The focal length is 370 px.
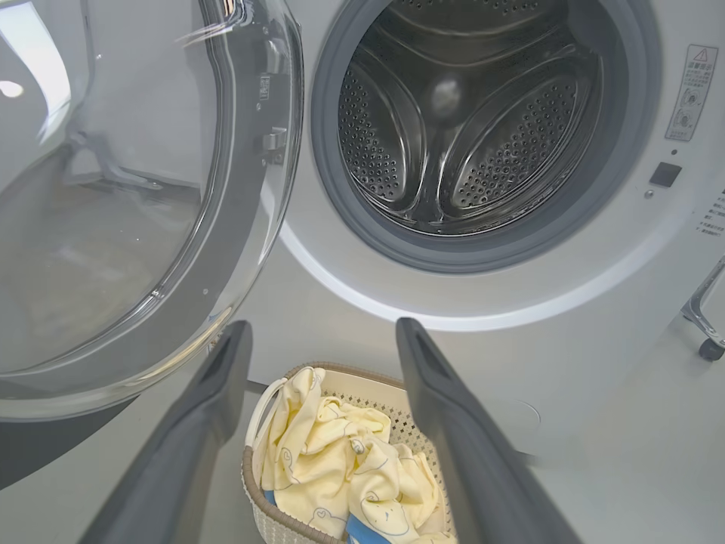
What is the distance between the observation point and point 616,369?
17.80 inches

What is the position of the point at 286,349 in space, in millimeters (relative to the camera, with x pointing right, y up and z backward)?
(-98, -101, -477)

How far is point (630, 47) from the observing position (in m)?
0.295

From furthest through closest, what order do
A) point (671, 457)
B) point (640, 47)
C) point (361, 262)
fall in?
point (671, 457) > point (361, 262) > point (640, 47)

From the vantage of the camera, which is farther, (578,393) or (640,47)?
(578,393)

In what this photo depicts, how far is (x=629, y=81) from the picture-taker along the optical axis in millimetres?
306

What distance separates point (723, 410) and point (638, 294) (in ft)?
2.444

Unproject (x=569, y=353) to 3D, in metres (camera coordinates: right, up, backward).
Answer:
(0.230, -0.091, -0.446)

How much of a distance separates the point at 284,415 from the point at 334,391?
0.307ft

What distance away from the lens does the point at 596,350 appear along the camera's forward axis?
0.442 metres

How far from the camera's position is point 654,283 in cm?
38.7

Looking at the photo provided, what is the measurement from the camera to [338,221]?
0.392 metres

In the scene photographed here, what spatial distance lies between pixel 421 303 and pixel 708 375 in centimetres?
95.6

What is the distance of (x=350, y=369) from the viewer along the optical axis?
447mm

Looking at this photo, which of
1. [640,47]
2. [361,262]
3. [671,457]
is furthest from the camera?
[671,457]

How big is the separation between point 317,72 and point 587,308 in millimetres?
351

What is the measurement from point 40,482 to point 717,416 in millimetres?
1210

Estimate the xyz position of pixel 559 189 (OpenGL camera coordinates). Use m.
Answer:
(0.190, 0.081, -0.382)

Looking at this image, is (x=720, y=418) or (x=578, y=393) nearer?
(x=578, y=393)

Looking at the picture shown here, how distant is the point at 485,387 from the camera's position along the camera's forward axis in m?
0.490

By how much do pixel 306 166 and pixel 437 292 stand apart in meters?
0.198

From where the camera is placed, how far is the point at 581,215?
368 mm
